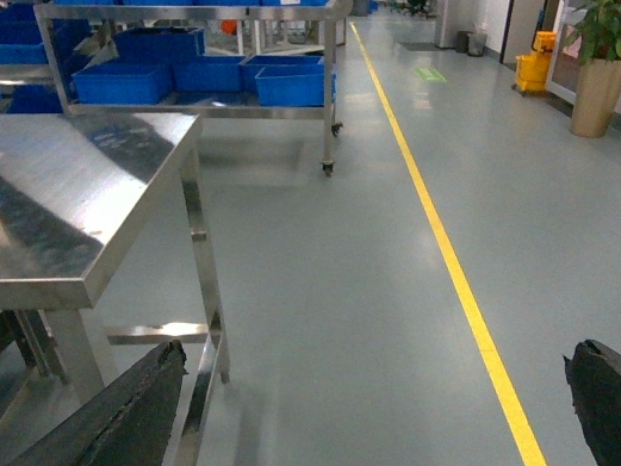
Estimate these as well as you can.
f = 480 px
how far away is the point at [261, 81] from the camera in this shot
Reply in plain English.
Along the camera's viewing axis, the point at [261, 81] is 2604 millimeters out.

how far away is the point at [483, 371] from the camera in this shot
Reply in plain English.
Along the camera's viewing axis, the point at [483, 371] is 1429 millimeters out.

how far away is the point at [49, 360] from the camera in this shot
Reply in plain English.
Along the camera's viewing axis, the point at [49, 360] is 1354 millimeters out.

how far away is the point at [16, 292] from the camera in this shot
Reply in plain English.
Along the camera's viewing axis, the point at [16, 292] is 506 millimeters out.

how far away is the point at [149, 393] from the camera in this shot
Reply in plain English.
Along the camera's viewing axis, the point at [149, 393] is 84 millimeters out.

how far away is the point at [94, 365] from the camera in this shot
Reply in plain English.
Along the camera's viewing axis, the point at [94, 365] is 555 millimeters out.

